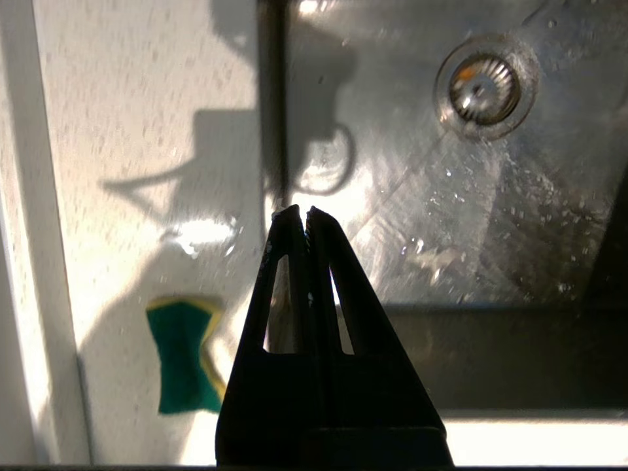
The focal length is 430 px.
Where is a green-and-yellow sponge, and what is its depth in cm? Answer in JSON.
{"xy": [181, 357], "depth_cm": 32.2}
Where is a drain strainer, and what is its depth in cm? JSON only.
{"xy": [484, 89], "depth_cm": 51.3}
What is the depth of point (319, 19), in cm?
49.9
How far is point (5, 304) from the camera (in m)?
0.263
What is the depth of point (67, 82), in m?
0.289
